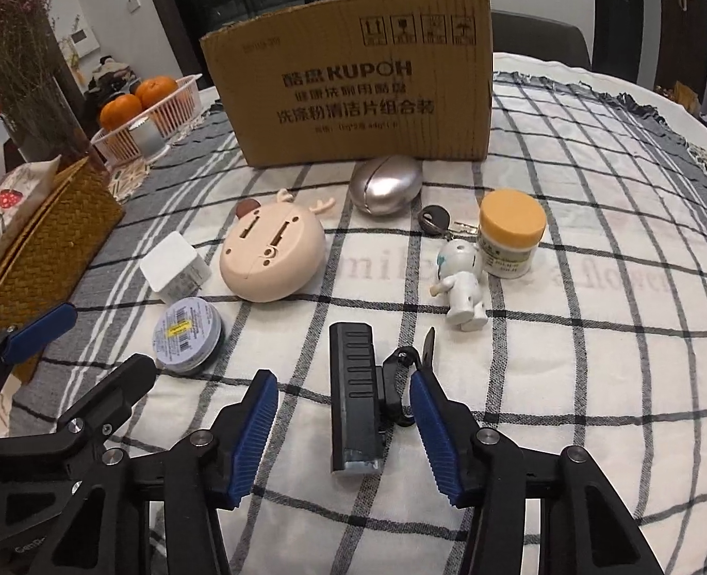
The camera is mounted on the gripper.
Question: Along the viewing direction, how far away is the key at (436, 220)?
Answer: Somewhere near 20.6 cm.

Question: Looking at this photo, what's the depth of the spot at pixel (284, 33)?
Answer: Depth: 17.6 cm.

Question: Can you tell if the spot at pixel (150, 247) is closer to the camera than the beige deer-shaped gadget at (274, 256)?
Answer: No

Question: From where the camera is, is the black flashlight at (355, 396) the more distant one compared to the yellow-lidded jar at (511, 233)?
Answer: No

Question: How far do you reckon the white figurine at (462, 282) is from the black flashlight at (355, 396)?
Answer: They're about 7.9 cm apart.

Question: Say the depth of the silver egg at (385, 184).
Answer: Around 20.9 cm.

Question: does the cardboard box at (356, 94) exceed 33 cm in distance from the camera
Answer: No

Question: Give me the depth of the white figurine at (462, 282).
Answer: About 15.8 cm from the camera.

